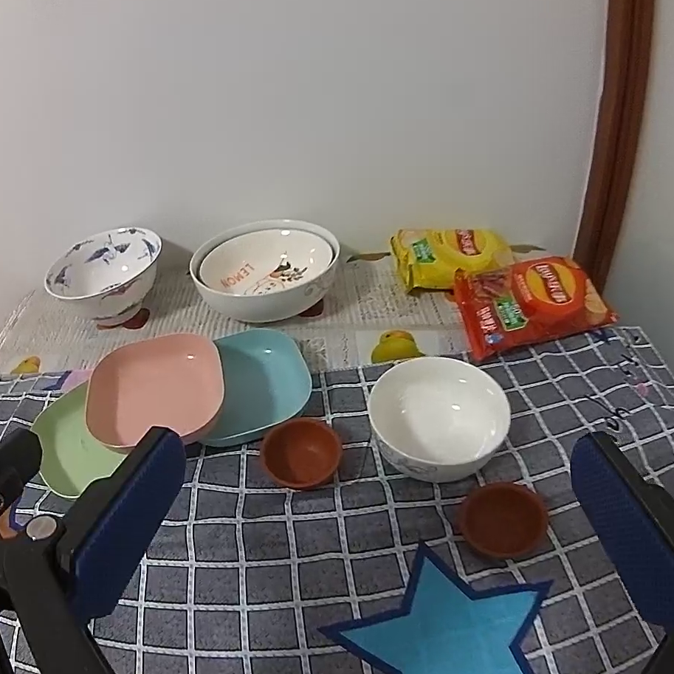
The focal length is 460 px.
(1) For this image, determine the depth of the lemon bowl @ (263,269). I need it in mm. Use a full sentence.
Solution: The range from the camera to the lemon bowl @ (263,269) is 639 millimeters.
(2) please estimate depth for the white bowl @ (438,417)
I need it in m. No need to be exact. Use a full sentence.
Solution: In this image, the depth of the white bowl @ (438,417) is roughly 0.42 meters.
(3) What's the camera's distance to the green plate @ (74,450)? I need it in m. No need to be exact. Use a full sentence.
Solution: The camera sees the green plate @ (74,450) at a depth of 0.38 meters.
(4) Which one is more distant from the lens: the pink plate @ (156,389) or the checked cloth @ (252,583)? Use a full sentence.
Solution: Depth comparison of the pink plate @ (156,389) and the checked cloth @ (252,583): the farther is the pink plate.
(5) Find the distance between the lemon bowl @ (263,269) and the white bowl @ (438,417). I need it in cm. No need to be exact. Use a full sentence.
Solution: As the crow flies, the lemon bowl @ (263,269) to the white bowl @ (438,417) is 35 centimeters.
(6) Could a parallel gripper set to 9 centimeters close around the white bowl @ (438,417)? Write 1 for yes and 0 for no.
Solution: 0
